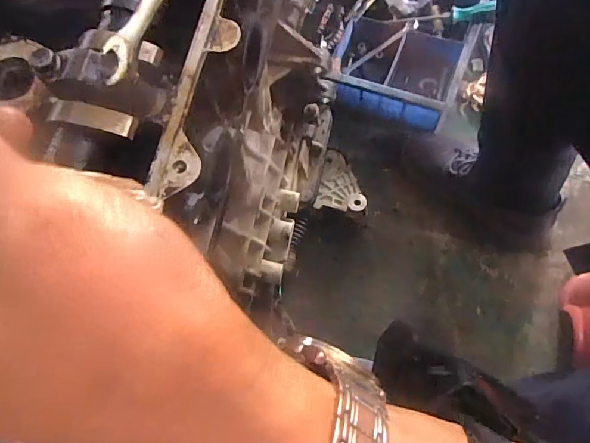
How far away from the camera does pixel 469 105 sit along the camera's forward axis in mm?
780

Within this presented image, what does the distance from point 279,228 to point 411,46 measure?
47.3 cm

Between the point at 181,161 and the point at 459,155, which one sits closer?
the point at 181,161

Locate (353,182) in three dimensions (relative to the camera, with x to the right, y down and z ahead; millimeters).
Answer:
(94, -63, 706)

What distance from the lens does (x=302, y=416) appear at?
0.11 meters

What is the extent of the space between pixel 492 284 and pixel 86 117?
2.130 ft

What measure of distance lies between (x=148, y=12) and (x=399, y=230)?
600mm

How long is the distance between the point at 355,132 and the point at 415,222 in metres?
0.20

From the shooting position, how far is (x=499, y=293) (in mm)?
675

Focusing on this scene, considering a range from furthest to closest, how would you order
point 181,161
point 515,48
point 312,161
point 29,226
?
point 312,161
point 515,48
point 181,161
point 29,226

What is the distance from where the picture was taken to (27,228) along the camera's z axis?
8.8cm

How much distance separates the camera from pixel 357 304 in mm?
684

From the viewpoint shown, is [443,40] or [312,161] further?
[443,40]

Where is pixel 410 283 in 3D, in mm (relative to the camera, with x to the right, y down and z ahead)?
(183, 97, 695)

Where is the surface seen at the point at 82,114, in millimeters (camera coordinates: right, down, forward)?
(-88, -44, 183)

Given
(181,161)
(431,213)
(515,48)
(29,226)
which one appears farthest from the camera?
(431,213)

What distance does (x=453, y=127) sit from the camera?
77.6 cm

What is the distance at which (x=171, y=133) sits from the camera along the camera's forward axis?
0.20m

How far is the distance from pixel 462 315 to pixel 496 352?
0.223 feet

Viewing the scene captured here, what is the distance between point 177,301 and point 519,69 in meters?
0.46

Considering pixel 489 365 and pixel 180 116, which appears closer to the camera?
pixel 180 116

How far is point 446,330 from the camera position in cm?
66.7

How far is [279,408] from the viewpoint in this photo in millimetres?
107
